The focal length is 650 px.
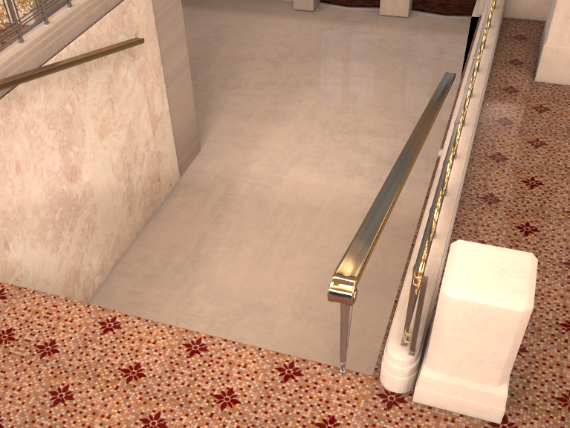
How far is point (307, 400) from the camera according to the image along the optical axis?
3.40 meters

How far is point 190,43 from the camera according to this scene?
551 inches

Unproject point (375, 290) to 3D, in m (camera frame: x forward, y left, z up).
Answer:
(8.19, -1.13, -0.96)

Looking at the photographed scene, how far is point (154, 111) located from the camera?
29.6 ft

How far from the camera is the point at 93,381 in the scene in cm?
352

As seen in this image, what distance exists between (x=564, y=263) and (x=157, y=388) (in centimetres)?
263

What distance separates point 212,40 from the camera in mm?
14071

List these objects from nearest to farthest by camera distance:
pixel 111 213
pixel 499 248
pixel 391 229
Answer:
pixel 499 248 < pixel 111 213 < pixel 391 229

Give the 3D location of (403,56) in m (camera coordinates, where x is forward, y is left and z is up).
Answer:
(13.18, -2.29, 3.02)

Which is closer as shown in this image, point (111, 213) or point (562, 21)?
point (562, 21)

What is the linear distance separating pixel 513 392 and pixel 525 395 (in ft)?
0.18

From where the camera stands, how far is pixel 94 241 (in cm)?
806

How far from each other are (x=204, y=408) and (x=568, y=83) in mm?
4415

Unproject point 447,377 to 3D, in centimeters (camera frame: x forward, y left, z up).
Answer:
(322, -80, -81)

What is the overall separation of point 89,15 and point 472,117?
4.40 metres

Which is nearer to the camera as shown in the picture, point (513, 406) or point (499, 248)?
point (499, 248)

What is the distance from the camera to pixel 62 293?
754 centimetres

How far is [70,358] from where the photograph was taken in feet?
12.0

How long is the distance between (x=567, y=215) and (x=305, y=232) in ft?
15.9

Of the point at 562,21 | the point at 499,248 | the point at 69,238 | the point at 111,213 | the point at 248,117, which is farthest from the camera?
the point at 248,117

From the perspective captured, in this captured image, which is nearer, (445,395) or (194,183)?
(445,395)

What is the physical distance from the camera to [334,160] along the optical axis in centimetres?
1046

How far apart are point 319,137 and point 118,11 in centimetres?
422
